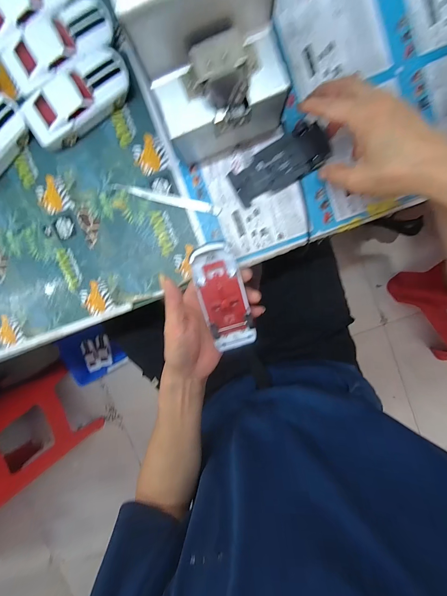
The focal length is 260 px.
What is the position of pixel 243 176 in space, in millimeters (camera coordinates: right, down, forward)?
(24, -150, 324)

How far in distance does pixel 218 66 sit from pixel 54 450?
1248 mm

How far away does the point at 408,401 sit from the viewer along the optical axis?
1.116 meters

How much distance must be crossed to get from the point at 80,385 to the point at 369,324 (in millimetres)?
1276

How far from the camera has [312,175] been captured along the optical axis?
32.6cm

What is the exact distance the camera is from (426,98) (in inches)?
12.18

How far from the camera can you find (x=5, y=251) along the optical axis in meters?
0.362

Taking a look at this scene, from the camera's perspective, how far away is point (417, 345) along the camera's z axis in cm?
113.0

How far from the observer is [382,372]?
1.108 m

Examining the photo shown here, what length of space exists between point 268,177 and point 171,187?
0.124 m

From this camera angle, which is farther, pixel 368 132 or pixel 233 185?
pixel 233 185

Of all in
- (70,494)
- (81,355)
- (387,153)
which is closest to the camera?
(387,153)

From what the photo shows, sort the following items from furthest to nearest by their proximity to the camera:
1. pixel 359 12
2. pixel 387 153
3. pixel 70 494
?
1. pixel 70 494
2. pixel 359 12
3. pixel 387 153

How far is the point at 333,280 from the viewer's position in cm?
52.8

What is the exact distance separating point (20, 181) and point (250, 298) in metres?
0.341

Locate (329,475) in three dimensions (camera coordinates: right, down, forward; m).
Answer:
(0.112, 0.187, 0.278)

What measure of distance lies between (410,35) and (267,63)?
0.663 ft

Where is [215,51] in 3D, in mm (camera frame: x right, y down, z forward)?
(-7, -208, 221)

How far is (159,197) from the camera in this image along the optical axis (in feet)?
1.114

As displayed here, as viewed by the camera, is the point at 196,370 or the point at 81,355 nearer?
the point at 196,370

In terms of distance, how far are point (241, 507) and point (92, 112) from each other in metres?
0.474

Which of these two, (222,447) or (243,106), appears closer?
(243,106)

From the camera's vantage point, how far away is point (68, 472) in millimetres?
1465
